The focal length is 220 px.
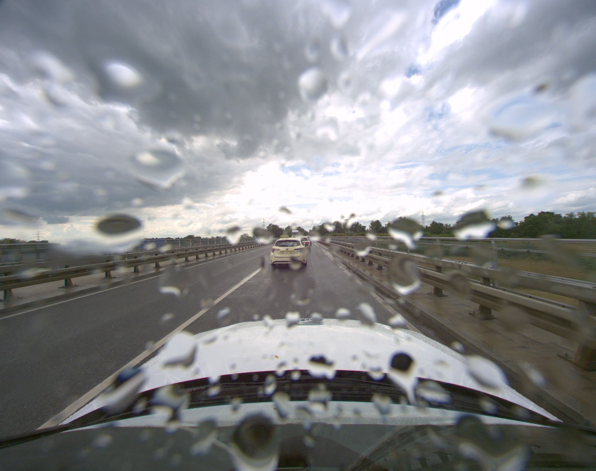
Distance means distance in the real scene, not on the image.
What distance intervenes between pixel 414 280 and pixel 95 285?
9.51 metres

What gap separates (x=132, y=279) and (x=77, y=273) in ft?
5.14

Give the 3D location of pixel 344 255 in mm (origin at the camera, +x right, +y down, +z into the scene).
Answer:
(2882, 1454, 15338)

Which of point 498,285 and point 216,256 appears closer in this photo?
point 216,256

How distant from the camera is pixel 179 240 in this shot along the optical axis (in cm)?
1841

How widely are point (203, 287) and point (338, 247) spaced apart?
13137 mm

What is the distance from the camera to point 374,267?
933 cm

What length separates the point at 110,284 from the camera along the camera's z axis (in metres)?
7.31

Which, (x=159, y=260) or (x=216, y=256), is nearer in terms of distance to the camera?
(x=159, y=260)

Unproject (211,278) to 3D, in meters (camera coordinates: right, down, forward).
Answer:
(-3.35, 1.60, 8.23)

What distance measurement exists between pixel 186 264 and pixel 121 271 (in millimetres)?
2793

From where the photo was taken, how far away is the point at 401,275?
7.36 metres

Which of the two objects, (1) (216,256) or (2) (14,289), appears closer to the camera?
(2) (14,289)

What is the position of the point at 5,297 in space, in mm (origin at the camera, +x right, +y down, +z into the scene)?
(-7664, 1599, 5753)

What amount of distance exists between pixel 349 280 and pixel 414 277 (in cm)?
231

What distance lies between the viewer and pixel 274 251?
33.3ft

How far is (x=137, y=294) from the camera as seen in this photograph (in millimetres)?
6032

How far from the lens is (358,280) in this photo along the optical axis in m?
7.33

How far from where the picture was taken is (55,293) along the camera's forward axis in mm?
6030

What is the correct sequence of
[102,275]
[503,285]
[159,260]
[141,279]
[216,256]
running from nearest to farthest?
[141,279]
[102,275]
[159,260]
[216,256]
[503,285]

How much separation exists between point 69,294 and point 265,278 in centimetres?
529

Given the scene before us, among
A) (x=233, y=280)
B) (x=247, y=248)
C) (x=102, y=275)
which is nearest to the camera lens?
(x=233, y=280)

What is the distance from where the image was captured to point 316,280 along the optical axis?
7.54 m
